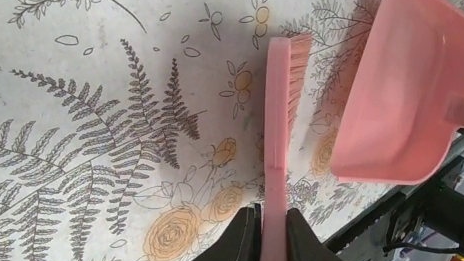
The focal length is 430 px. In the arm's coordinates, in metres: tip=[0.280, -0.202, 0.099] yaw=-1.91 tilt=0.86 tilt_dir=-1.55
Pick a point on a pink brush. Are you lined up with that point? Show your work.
Pink brush: pixel (274, 253)
Where the gripper would land if lowered straight down: (131, 123)
Error right in the picture ≈ -0.023 m, ignoring height (the point only appears right of the landing spot because of the viewpoint)
Error up in the picture ≈ 0.013 m, ignoring height (the point only appears below the landing spot because of the viewpoint)
Picture right, in the arm's axes = (cos(yaw), sin(yaw)) = (cos(-1.91), sin(-1.91)) = (-0.333, -0.943)
Picture up, in the arm's axes = (-sin(yaw), cos(yaw)) = (0.943, -0.333)
Move = error right * picture right + error up * picture up = -0.023 * (-0.333, -0.943) + 0.013 * (0.943, -0.333) = (0.020, 0.017) m
Target = tip + move = (0.280, -0.202) + (0.020, 0.017) = (0.300, -0.185) m
Distance to move = sqrt(0.020^2 + 0.017^2) = 0.026 m
Lined up (within 0.02 m)? 0.026 >= 0.02, so no
